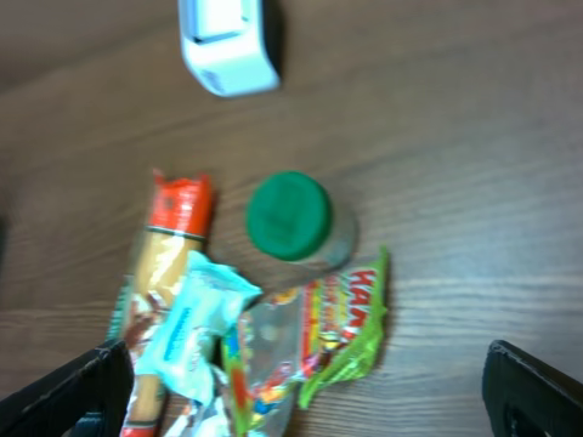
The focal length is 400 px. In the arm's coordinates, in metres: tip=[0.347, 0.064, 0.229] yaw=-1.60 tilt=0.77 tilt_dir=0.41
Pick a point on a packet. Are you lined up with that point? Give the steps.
Packet: at (301, 341)
Spot straight below the gripper: (422, 333)
Gap right in the picture ≈ -0.077 m
Gap up in the picture ≈ -0.004 m
Picture right, in the arm's axes = (cos(yaw), sin(yaw)) = (cos(-1.60), sin(-1.60)) = (-0.029, -1.000)
Picture up, in the arm's axes = (-sin(yaw), cos(yaw)) = (1.000, -0.029)
Move = gap right × picture right + gap up × picture up = -0.077 × (-0.029, -1.000) + (-0.004) × (1.000, -0.029) = (-0.002, 0.077) m
New position = tip + move = (0.347, 0.064) + (-0.002, 0.077) = (0.345, 0.141) m
Length of the move = √((-0.002)² + 0.077²) = 0.077 m
Lined up (within 0.02 m)? 0.077 ≥ 0.02, so no
